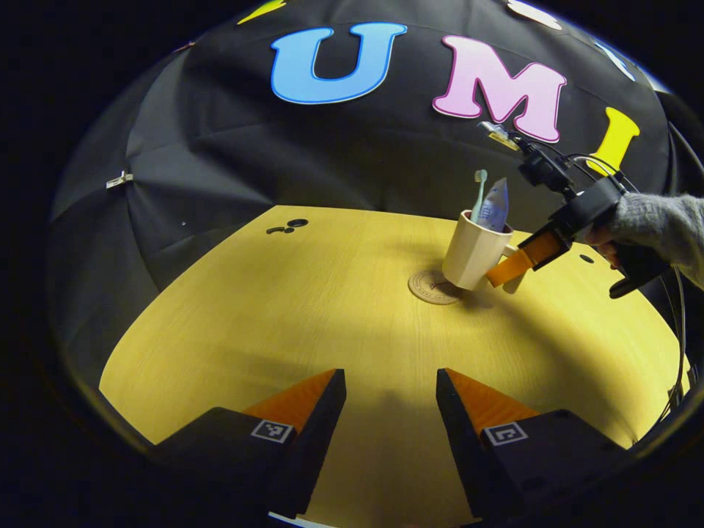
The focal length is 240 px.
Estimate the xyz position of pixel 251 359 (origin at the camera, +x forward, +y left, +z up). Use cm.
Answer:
(24.4, 12.6, -12.7)

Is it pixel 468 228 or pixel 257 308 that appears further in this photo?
pixel 257 308

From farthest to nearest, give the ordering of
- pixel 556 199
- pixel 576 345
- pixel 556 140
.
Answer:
pixel 556 199 > pixel 556 140 > pixel 576 345

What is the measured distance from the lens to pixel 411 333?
282 millimetres

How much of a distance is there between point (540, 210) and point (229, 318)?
0.81 metres

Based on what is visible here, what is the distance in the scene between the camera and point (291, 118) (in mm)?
469

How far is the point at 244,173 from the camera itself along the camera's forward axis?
23.09 inches

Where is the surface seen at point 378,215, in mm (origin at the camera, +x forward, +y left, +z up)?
(631, -71, 153)

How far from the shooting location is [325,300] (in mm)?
340

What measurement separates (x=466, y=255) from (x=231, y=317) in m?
0.34

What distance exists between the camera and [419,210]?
0.62m

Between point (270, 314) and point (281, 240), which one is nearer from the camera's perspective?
point (270, 314)

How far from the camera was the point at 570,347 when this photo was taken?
0.21m

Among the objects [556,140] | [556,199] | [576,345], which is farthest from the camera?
[556,199]

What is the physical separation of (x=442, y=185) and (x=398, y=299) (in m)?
0.40

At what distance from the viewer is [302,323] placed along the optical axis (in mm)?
300

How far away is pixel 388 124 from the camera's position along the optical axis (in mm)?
457

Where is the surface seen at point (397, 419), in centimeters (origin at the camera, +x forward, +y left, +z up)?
(17.8, -3.6, -17.3)

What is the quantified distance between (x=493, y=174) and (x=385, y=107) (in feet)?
1.10

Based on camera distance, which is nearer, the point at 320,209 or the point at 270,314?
the point at 270,314

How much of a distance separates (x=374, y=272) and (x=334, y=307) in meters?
0.11

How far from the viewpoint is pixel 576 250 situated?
48.6 centimetres

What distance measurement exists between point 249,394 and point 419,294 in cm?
28.3
